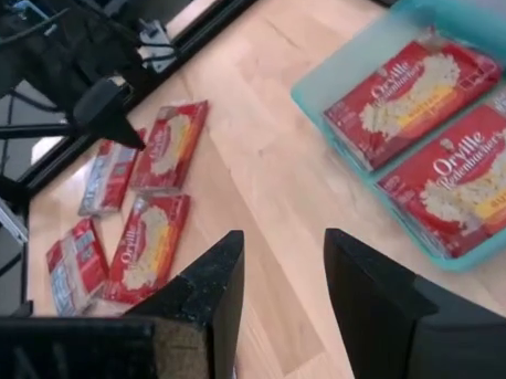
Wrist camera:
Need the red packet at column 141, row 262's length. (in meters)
0.15 m

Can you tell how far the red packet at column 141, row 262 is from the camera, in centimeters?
47 cm

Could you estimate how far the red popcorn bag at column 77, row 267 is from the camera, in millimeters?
538 mm

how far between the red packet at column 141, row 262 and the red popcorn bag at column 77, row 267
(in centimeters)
14 cm

